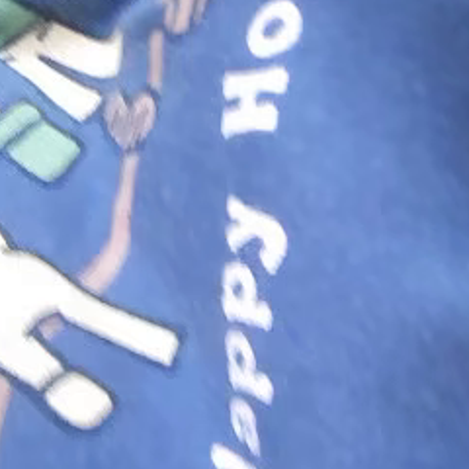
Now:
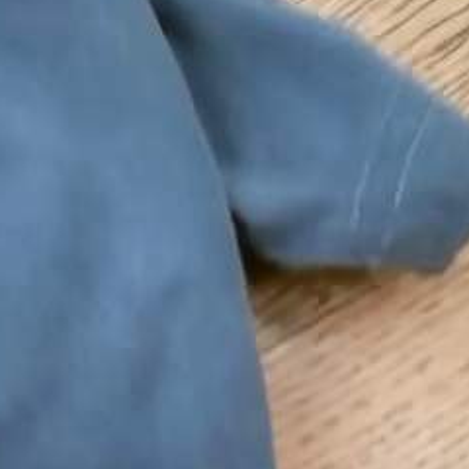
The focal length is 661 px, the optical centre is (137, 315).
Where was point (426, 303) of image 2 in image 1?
out of view
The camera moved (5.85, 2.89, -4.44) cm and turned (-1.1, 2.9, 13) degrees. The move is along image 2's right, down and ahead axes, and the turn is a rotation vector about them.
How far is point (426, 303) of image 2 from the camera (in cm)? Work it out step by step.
Match in image 1: out of view, so can't triangulate
Depth by eye ≈ 13.7 cm
